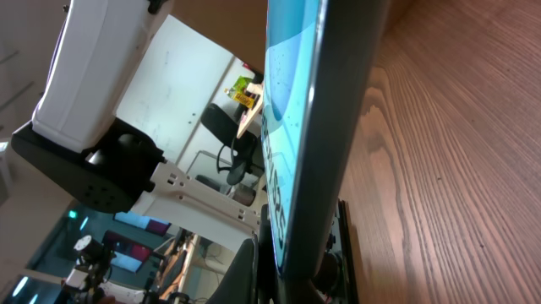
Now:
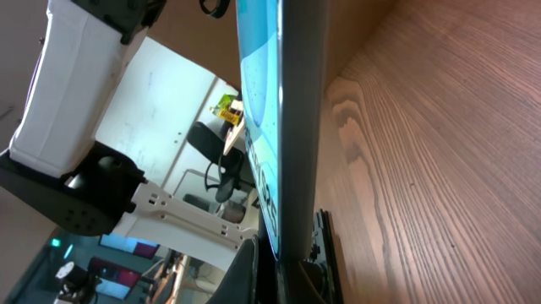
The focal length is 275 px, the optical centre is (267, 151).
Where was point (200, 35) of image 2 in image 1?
[222, 13]
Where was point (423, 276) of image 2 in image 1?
[447, 275]
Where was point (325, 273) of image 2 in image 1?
[339, 263]
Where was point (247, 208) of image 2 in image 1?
[257, 192]
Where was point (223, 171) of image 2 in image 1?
[235, 154]
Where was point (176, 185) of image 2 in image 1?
[188, 165]
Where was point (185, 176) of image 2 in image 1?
[197, 157]
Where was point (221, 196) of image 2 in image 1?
[233, 179]
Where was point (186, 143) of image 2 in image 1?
[200, 125]
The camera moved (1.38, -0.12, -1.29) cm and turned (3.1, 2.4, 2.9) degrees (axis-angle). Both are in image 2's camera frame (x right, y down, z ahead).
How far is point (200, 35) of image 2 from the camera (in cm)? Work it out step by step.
In image 1: (222, 13)
Lens distortion: small
Corrected for the turn = (222, 13) rotated by (-3.1, -2.4, -2.9) degrees = (205, 33)
Parallax in x = 205 - 200 = 5 px, too small to triangulate
Depth ≈ 69.1 cm
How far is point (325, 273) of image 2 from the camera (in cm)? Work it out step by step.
In image 1: (339, 263)
Lens distortion: small
Corrected for the turn = (339, 263) rotated by (-3.1, -2.4, -2.9) degrees = (334, 276)
Parallax in x = 334 - 325 = 9 px, too small to triangulate
Depth ≈ 46.6 cm
